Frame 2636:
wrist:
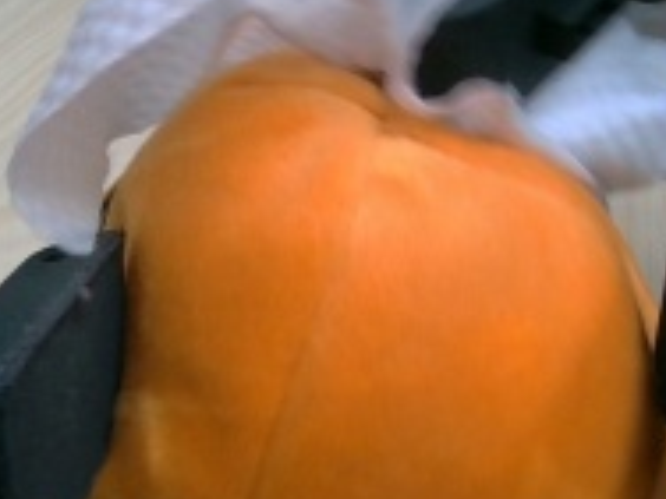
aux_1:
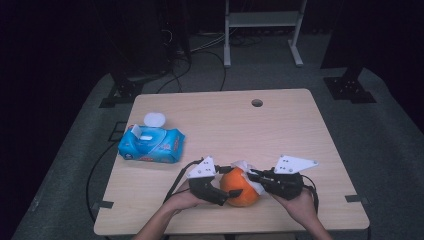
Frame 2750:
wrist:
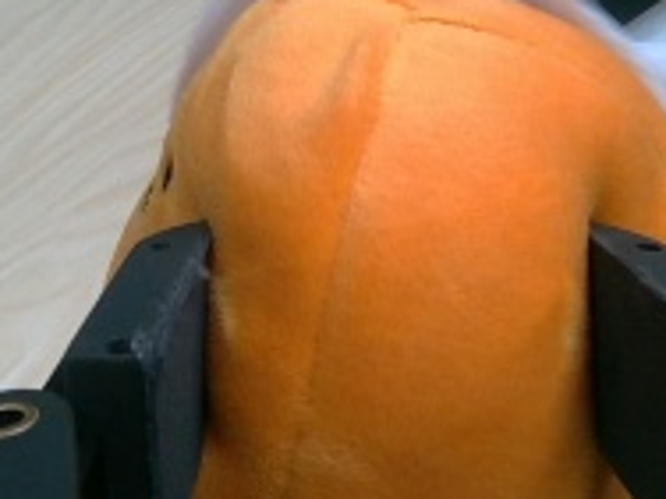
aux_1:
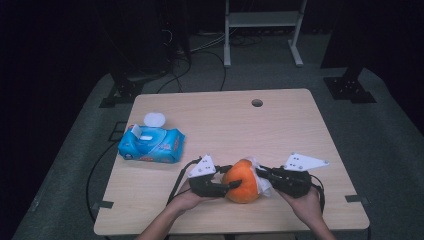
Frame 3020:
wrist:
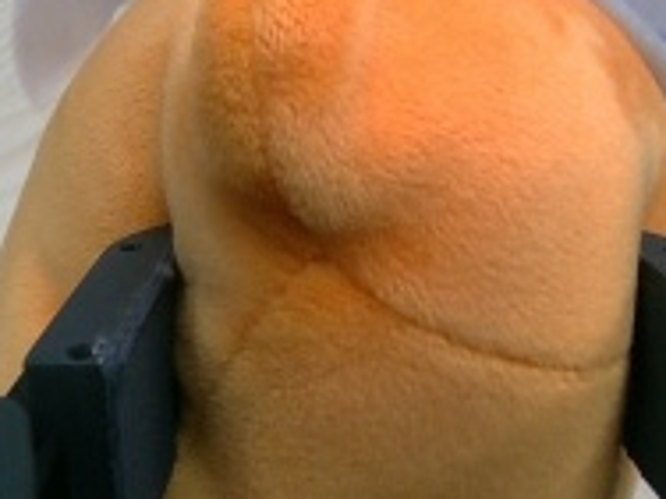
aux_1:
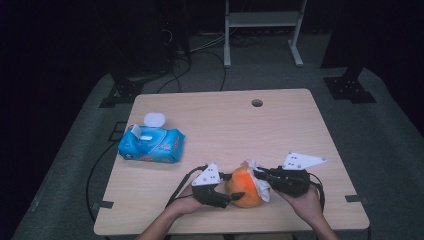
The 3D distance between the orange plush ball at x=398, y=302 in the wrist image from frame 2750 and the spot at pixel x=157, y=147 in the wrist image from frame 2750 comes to 24.1 centimetres.
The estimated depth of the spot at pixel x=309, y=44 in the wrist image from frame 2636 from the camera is 10.6 centimetres.
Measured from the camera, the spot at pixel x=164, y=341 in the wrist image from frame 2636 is 8.6 centimetres away.
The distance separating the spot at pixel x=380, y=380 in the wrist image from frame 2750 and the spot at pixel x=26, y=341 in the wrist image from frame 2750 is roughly 16.9 centimetres.
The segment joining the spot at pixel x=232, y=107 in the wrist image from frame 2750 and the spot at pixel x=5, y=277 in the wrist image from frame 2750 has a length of 17.6 centimetres.
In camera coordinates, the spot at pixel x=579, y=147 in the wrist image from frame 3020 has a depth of 7.3 centimetres.
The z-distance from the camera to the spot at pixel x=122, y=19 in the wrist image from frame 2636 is 10.4 centimetres.
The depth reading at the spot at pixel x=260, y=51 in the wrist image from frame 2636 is 9.8 centimetres.
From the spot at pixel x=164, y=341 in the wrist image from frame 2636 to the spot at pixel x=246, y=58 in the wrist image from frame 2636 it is 3.7 centimetres.
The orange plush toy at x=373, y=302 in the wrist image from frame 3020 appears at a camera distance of 7.4 centimetres.
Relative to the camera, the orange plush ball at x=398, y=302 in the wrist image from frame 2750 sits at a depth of 8.2 centimetres.
